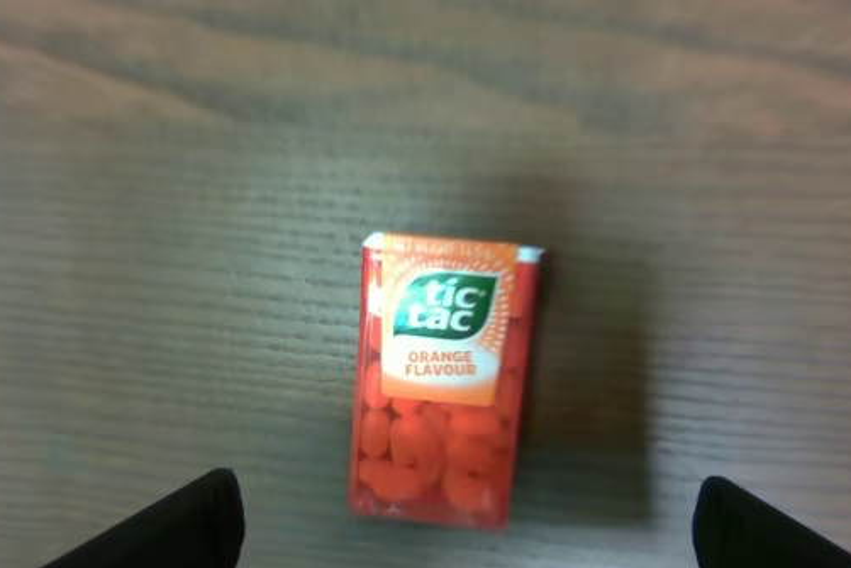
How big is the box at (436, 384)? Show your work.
Actual size ≈ 6.3 cm
Opposite edges: (421, 519), (453, 240)
Apparent size = √((453 − 421)² + (519 − 240)²) = 281 px
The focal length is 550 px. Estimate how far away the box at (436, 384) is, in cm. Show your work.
Distance from the camera = focal length × actual size ÷ apparent size = 550 × 6.3 ÷ 281 = 12.3 cm
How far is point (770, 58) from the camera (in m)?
0.12
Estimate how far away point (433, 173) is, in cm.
12.7
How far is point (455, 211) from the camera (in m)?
0.13
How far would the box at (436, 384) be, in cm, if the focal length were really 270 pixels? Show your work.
Distance from the camera = focal length × actual size ÷ apparent size = 270 × 6.3 ÷ 281 = 6.1 cm
